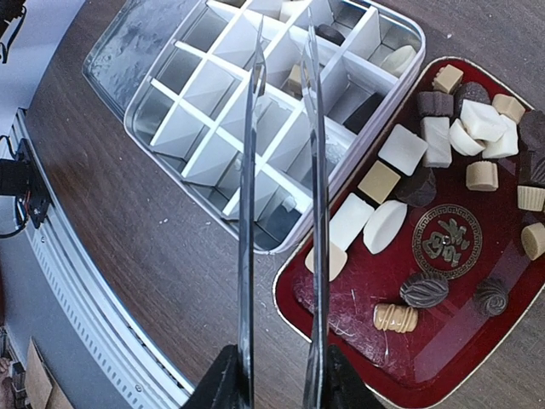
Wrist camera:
(1) to get to the tray at pixel (x=415, y=368), which way does the gripper go and how far on each axis
(Unit: mm) Reply in plain English.
Solution: I'd say 108 mm to the right, 108 mm down and 55 mm forward.
(2) The chocolate at pixel (x=490, y=297) right of the gripper? Write 1 for yes and 0 for no.
Solution: 1
(3) Is the gripper going to be short of the chocolate at pixel (x=490, y=297) even after moving 30 mm in the direction it points? Write 1 for yes and 0 for no.
Solution: 1
